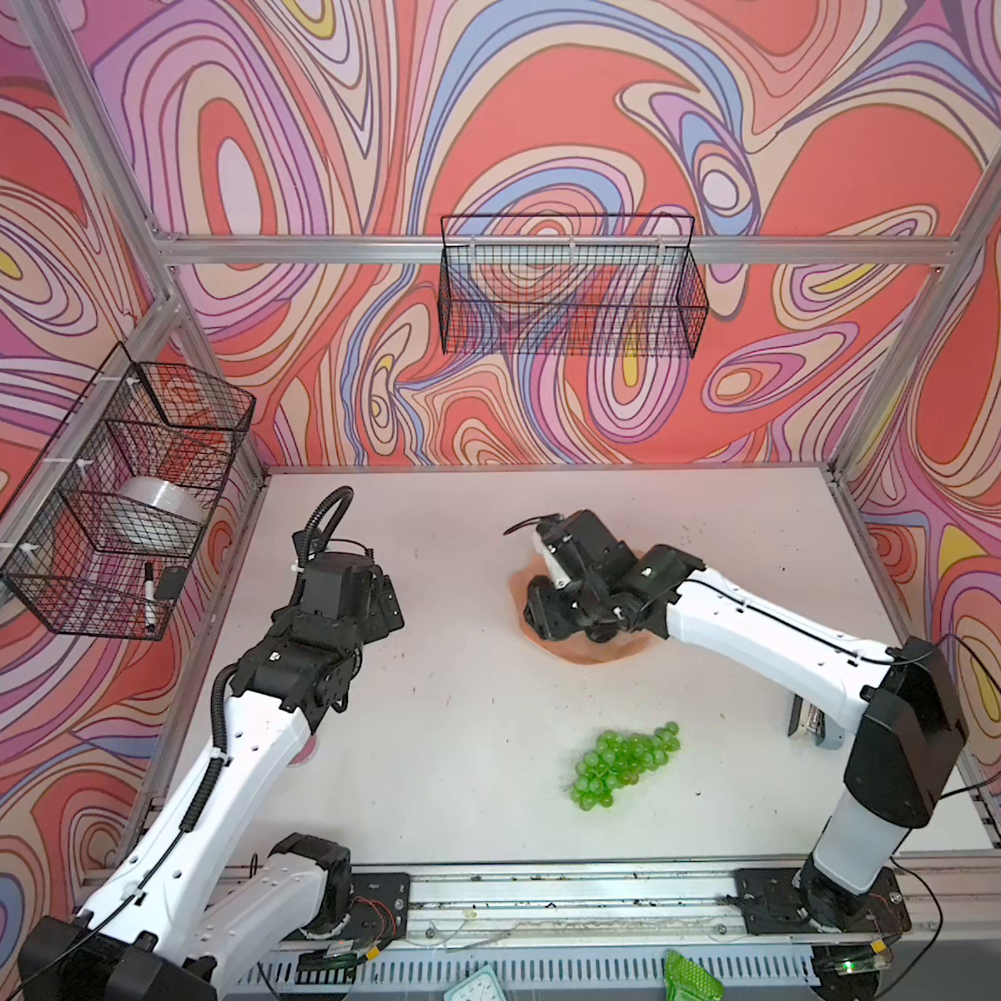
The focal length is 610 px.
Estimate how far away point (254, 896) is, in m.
0.556
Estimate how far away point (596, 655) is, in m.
0.943
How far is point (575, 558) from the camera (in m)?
0.648
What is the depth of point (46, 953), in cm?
37.4
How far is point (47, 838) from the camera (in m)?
0.708
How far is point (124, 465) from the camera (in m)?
0.812
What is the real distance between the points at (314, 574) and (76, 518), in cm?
36.0
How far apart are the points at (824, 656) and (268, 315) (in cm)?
95.9
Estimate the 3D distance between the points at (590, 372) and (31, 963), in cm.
102.0
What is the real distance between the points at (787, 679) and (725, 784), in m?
0.415
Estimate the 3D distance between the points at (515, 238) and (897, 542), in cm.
85.1
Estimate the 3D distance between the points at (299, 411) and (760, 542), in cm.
89.9
